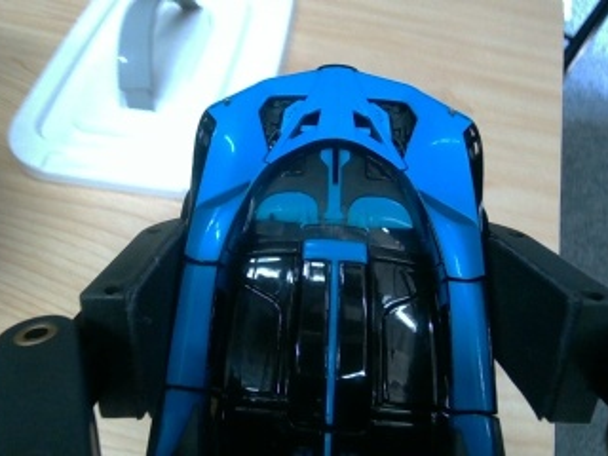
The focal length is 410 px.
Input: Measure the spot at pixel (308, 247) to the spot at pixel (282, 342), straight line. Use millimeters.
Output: 19 millimeters
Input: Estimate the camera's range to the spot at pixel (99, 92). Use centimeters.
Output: 29.0 centimeters
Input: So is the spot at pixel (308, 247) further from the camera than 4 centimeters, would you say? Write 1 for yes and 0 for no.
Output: 1
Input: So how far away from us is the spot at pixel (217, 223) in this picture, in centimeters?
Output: 8.6 centimeters
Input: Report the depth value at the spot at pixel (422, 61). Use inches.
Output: 12.9 inches
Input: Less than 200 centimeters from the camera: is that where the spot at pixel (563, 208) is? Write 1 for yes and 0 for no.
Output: 1
